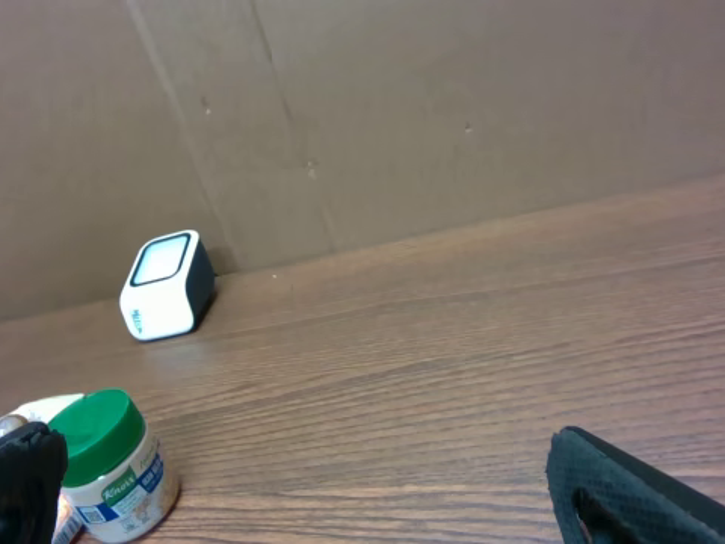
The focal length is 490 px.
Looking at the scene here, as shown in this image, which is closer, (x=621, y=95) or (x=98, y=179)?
(x=621, y=95)

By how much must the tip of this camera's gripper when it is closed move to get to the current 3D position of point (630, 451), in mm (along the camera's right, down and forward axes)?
(159, 66, 195)

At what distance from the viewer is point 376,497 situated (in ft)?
0.994

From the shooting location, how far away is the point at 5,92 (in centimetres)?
61.2

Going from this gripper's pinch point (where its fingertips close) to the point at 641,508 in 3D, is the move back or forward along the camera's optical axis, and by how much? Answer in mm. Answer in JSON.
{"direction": "back", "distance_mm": 21}

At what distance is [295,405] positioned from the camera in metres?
0.399

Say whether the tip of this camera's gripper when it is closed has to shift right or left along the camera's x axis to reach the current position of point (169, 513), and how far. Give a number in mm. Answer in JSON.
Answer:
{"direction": "left", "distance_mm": 126}

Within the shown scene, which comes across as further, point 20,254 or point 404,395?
point 20,254

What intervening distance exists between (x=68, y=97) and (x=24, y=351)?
36.0 cm

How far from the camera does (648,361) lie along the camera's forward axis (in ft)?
1.137

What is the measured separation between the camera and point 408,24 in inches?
20.43

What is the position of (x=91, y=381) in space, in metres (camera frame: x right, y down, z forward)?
(-0.307, 0.124, 0.526)

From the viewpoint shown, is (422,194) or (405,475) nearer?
(405,475)

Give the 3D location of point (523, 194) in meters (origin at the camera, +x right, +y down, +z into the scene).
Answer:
(0.187, -0.091, 0.594)

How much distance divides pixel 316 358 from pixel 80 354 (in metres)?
0.348

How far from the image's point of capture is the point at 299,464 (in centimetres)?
34.2

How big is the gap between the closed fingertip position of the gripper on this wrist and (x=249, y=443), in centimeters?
30.5

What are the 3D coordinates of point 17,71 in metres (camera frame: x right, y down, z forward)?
(-0.451, -0.262, 0.594)

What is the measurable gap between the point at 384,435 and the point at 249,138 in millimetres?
408

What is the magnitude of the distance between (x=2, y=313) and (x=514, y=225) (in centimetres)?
87.7

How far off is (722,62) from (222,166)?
0.548 meters

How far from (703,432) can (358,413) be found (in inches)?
8.27

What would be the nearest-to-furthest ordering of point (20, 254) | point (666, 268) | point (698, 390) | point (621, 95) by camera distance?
point (698, 390) → point (666, 268) → point (621, 95) → point (20, 254)

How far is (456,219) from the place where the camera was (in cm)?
62.0

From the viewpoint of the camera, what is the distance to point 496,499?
283 mm

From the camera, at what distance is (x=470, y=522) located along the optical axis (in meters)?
0.275

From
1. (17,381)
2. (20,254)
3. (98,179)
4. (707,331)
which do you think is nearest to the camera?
(707,331)
